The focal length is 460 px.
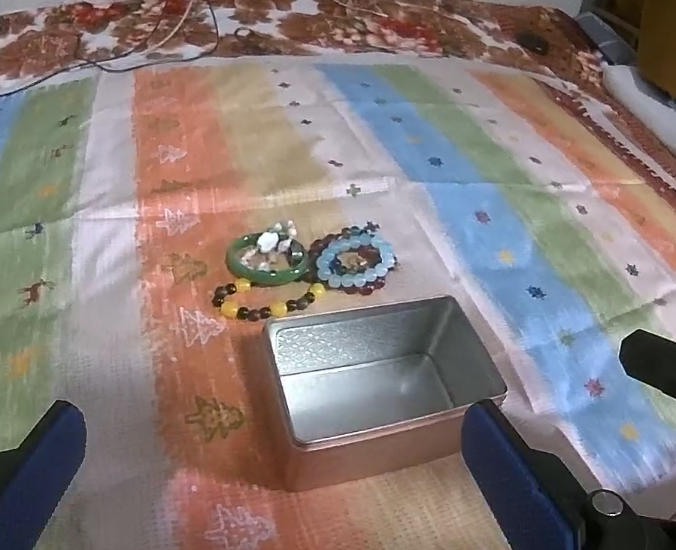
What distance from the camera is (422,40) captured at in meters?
0.946

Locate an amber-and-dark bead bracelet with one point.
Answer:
[270, 302]

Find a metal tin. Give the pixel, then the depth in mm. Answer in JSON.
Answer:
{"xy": [383, 384], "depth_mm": 340}

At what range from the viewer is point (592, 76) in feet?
3.374

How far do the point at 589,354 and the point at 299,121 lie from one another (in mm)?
463

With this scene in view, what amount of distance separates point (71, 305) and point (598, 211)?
0.669 m

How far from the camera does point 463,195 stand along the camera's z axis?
0.538 metres

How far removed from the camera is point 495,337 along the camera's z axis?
0.389m

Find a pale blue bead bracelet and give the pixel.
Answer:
[354, 259]

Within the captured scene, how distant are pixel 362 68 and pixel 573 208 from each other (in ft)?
1.479

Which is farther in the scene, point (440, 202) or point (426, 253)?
point (440, 202)

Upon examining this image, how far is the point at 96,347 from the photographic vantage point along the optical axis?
31.6 cm

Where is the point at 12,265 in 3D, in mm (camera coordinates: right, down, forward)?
(-302, -10, 355)

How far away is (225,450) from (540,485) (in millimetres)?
245

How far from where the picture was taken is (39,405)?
0.888 feet

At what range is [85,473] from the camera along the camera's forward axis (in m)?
0.246

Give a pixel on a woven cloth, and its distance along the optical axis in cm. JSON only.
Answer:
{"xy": [40, 263], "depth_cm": 36.3}

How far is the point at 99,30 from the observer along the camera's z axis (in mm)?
762

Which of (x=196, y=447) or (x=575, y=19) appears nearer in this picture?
(x=196, y=447)

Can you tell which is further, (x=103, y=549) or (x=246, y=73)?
(x=246, y=73)

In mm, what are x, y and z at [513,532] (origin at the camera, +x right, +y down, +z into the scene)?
(39, 53, 82)

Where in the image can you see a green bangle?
(268, 263)
